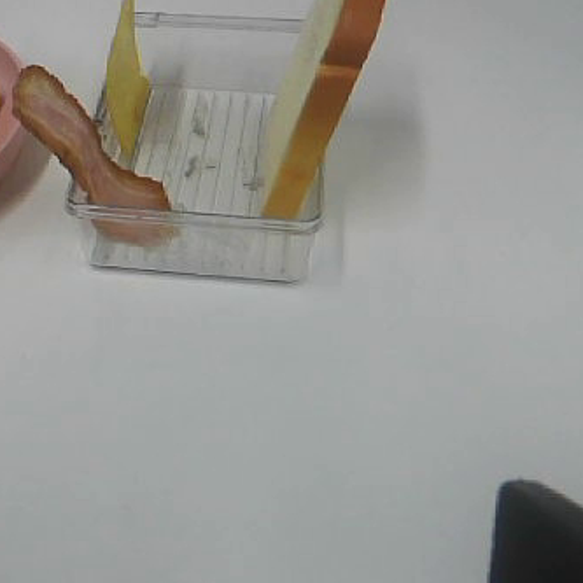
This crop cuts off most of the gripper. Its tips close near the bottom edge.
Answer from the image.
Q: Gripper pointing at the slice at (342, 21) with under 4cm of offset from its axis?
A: No.
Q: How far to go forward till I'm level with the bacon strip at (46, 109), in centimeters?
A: 34.8cm ahead.
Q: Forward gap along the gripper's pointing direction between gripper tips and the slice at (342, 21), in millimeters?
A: 324mm along the approach axis.
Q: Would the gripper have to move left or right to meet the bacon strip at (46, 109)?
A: From what I can see, left.
